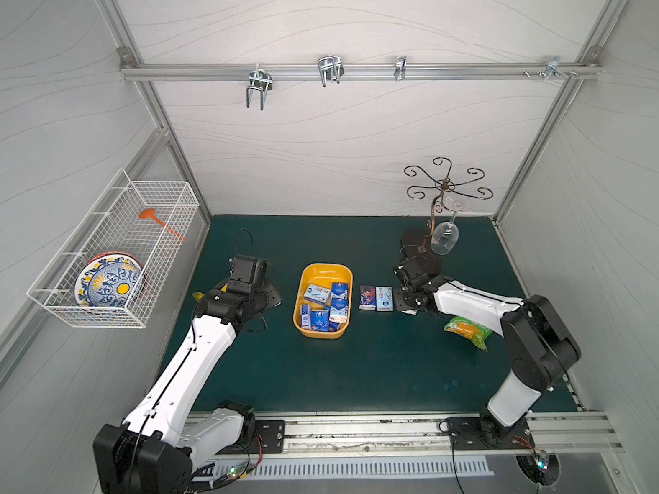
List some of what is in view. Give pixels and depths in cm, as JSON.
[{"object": "black metal glass stand", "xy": [416, 244], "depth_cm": 111.5}, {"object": "blue Tempo tissue pack", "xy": [319, 319], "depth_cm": 89.4}, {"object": "clear wine glass", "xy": [444, 238], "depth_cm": 90.7}]
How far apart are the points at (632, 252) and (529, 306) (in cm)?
41.2
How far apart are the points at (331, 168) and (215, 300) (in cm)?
70.4
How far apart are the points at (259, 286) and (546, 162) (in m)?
0.991
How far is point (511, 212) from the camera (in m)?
1.213
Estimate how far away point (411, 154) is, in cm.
107.3
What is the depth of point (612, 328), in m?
0.760
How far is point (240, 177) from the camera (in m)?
1.135
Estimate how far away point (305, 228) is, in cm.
120.3
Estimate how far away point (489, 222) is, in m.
1.241
